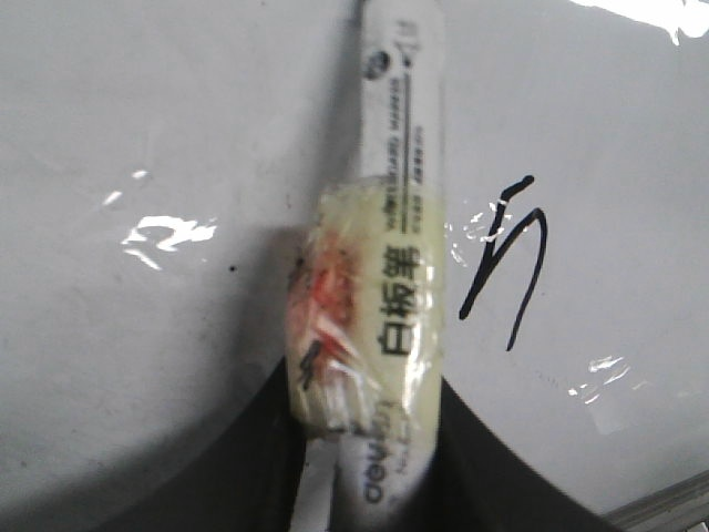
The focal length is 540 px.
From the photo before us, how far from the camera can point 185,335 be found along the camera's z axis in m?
0.103

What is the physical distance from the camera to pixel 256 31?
0.096 metres

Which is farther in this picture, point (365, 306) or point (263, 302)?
point (263, 302)

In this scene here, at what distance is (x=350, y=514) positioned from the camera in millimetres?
80

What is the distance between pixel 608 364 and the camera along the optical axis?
0.183m

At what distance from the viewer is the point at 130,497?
0.343 feet

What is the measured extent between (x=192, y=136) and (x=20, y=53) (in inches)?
1.06

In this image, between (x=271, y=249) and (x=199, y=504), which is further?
(x=271, y=249)

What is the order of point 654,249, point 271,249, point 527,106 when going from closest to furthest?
point 271,249
point 527,106
point 654,249

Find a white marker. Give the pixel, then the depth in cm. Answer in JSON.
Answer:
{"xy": [393, 233], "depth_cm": 7.8}

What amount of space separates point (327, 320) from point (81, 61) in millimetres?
54

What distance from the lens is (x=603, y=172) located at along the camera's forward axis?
155 mm

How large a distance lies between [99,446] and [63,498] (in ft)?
0.035

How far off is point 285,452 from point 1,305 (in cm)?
5.0

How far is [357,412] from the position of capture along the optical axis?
0.250 ft

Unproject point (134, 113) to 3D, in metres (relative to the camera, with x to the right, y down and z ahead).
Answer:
(-0.036, -0.021, 0.090)

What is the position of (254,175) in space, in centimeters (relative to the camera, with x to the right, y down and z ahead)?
(-1.9, -1.3, 10.3)

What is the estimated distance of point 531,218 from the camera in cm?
14.8
